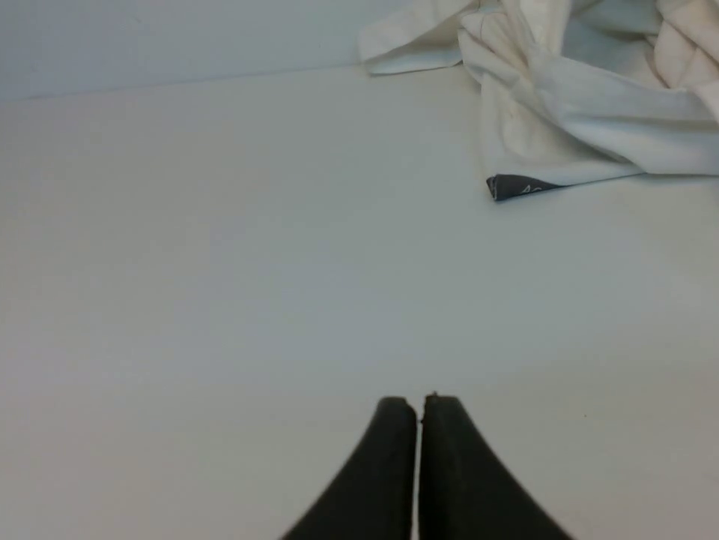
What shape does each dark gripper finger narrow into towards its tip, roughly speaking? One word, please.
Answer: Wedge
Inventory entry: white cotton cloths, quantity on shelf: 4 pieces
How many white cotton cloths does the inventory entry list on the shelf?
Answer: The entry lists 4 pieces on the shelf.
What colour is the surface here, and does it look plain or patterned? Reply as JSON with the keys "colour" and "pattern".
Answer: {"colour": "white", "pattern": "plain"}
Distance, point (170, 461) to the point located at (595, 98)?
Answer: Around 28.5 cm, point to point.
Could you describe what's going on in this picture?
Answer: A mostly bare, pale surface fills the view, with a crumpled white cloth lying at the top right. The cloth has a small dark patch at one corner. At the bottom, two dark gripper fingers point into the scene.
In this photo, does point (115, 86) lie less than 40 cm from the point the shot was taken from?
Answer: No.
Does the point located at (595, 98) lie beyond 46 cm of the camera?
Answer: No.
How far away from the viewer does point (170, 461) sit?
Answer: Approximately 28.6 cm.
